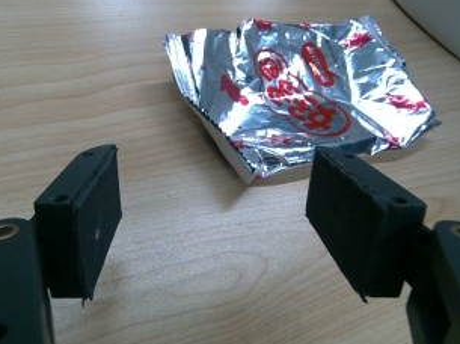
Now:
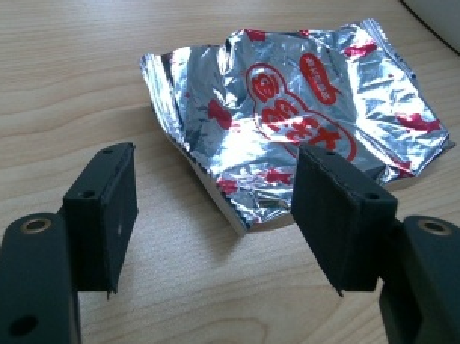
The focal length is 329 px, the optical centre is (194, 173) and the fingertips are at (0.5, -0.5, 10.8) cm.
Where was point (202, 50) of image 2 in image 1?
[216, 34]
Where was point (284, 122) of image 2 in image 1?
[286, 99]
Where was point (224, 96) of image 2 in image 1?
[234, 74]
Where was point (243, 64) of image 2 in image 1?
[252, 48]
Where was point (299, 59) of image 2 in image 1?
[301, 47]
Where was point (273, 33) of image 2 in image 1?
[278, 24]
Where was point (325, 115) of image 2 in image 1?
[323, 95]
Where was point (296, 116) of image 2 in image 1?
[297, 95]
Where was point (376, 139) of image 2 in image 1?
[369, 116]
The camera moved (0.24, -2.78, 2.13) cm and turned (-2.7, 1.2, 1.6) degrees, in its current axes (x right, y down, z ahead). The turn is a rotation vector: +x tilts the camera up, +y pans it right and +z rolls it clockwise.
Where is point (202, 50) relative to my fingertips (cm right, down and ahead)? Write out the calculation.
Same point in image 1: (216, 34)
Lens distortion: small
Without the rotation = (216, 34) rotated by (2.7, -1.2, -1.6) degrees = (205, 15)
Disparity in y = 15 − 50 = -35 px
Pixels from centre = 15 − 173 = -158 px
Depth = (focal length × move down − pixels from centre × move ahead) / disparity = (329 × (-2.78) − (-158) × 2.13) / (-35) = (-914.62 − (-336.54)) / (-35) = -578.08 / (-35) = 16.5 cm
Right of the camera = (x − centre x) × depth / focal length = (202 − 194) × 16.5 / 329 = 0.4 cm
Down from the camera = (y − centre y) × depth / focal length = (50 − 173) × 16.5 / 329 = -6.2 cm
From the fingertips = (right, down, depth) − fingertips = (0.4, -6.2, 16.5) − (0.5, -0.5, 10.8) = (-0.1, -5.7, 5.7) cm
Would the fingertips close on that exact spot? no
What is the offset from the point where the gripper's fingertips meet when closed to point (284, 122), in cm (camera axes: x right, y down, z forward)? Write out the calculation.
Same point in image 1: (286, 99)
Lens distortion: small
Without the rotation = (286, 99) rotated by (2.7, -1.2, -1.6) degrees = (277, 81)
Disparity in y = 81 − 122 = -41 px
Pixels from centre = 81 − 173 = -92 px
Depth = (focal length × move down − pixels from centre × move ahead) / disparity = (329 × (-2.78) − (-92) × 2.13) / (-41) = (-914.62 − (-195.96)) / (-41) = -718.66 / (-41) = 17.5 cm
Right of the camera = (x − centre x) × depth / focal length = (284 − 194) × 17.5 / 329 = 4.8 cm
Down from the camera = (y − centre y) × depth / focal length = (122 − 173) × 17.5 / 329 = -2.7 cm
From the fingertips = (right, down, depth) − fingertips = (4.8, -2.7, 17.5) − (0.5, -0.5, 10.8) = (4.3, -2.2, 6.7) cm
Would the fingertips close on that exact spot? no
